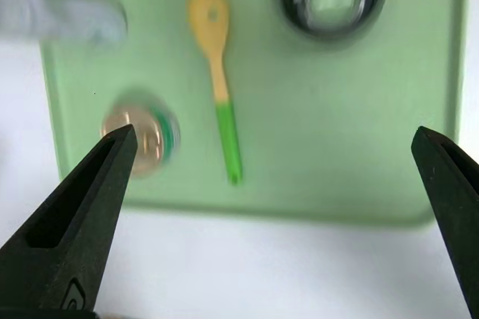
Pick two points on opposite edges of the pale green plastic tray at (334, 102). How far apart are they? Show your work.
True span ≈ 39.0 cm
Opposite edges: (47, 88), (459, 88)
Span in the image = 459 − 47 = 412 px
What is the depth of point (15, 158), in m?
0.428
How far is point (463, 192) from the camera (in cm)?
8.9
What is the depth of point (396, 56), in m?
0.279
